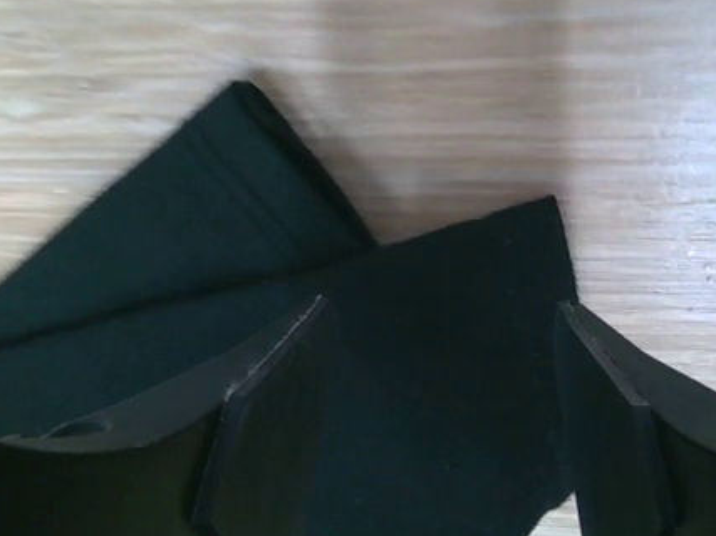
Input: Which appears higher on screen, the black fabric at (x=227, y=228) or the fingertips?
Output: the black fabric at (x=227, y=228)
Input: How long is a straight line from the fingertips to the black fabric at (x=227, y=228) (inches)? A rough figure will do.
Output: 3 inches
